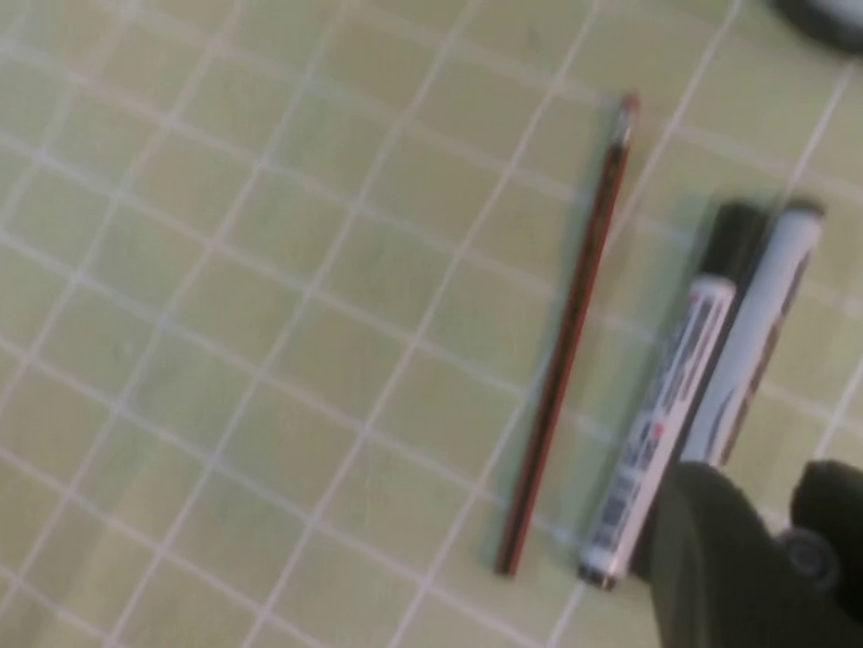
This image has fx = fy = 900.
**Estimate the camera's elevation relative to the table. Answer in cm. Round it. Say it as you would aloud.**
thirty-three centimetres

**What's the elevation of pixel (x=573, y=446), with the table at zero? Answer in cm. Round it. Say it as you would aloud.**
zero centimetres

